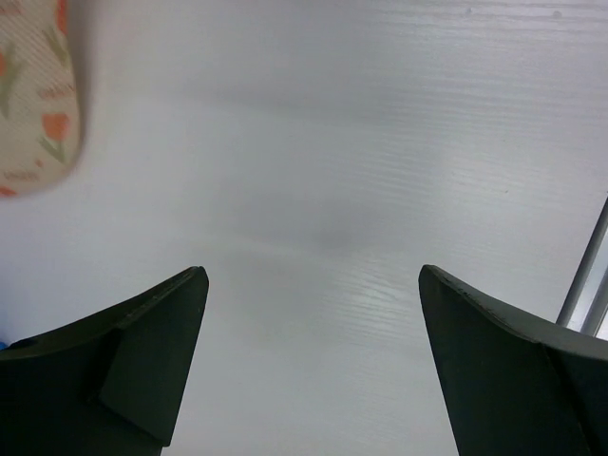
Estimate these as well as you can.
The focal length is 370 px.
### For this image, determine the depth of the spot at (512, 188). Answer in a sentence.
Measured from the camera, the spot at (512, 188) is 22.8 cm away.

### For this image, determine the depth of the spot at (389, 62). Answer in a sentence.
Measured from the camera, the spot at (389, 62) is 22.2 cm away.

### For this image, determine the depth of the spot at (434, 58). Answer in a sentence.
Measured from the camera, the spot at (434, 58) is 21.7 cm away.

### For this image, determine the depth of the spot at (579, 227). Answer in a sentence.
Measured from the camera, the spot at (579, 227) is 22.6 cm away.

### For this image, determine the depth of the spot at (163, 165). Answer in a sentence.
Measured from the camera, the spot at (163, 165) is 27.4 cm away.

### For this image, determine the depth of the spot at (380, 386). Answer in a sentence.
Measured from the camera, the spot at (380, 386) is 29.0 cm away.

